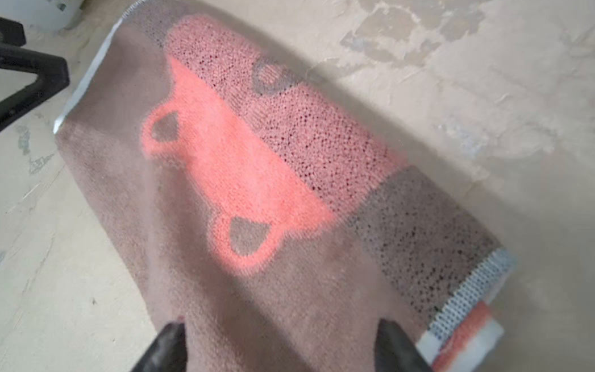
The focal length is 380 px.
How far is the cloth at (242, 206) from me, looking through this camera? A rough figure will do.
7 in
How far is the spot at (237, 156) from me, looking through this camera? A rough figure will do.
8 in
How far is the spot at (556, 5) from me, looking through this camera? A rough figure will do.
7 in
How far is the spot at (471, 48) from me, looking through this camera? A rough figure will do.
7 in
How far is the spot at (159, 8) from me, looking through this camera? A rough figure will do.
9 in
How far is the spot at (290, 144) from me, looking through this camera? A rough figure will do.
7 in
